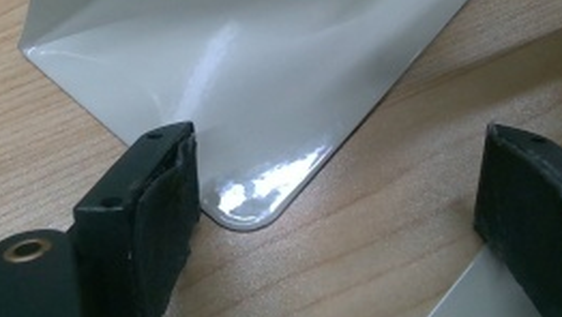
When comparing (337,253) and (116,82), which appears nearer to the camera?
(337,253)

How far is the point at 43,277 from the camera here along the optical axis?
0.058m

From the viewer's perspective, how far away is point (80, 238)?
0.211 feet

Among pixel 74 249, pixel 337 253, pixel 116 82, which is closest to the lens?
pixel 74 249

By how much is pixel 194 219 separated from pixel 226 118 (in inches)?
1.11

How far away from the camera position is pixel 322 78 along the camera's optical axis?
0.122 m

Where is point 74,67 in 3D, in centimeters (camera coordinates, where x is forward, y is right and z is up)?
(12.5, -5.6, 2.5)

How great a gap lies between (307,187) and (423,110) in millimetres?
37

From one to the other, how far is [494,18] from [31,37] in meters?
0.132

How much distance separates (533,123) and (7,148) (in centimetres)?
13.1

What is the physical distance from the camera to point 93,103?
120 millimetres

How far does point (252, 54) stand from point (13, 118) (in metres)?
0.063

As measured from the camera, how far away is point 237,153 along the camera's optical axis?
4.44 inches

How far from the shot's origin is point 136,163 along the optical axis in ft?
0.247

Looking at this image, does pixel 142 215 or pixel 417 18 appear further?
pixel 417 18

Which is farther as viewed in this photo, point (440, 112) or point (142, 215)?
point (440, 112)

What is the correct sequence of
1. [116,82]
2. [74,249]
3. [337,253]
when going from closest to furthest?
[74,249]
[337,253]
[116,82]

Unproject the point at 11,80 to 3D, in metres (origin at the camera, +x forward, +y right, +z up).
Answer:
(0.124, -0.072, 0.021)

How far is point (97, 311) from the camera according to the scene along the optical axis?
0.220 ft

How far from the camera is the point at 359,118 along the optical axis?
0.116m

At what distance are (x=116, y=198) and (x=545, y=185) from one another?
6.4 cm

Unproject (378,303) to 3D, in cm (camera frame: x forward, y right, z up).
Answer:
(9.7, 2.0, -3.0)

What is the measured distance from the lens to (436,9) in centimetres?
13.2
